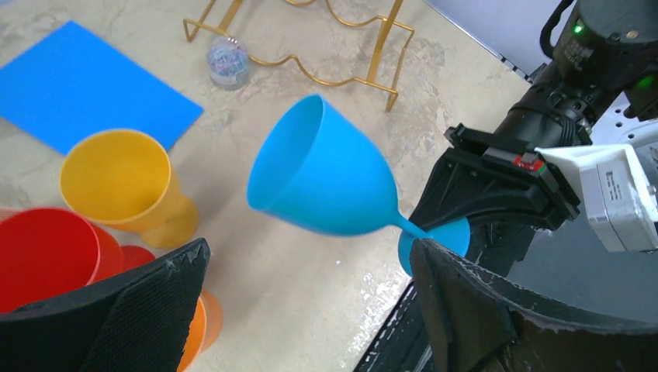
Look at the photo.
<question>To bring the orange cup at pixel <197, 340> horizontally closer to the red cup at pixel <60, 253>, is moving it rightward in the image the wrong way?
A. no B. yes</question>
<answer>B.</answer>
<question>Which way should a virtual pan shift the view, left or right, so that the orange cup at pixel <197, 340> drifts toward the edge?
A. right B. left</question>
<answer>A.</answer>
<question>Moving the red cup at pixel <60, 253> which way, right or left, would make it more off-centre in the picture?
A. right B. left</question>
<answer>B.</answer>
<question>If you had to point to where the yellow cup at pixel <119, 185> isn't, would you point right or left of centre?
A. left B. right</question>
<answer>B.</answer>
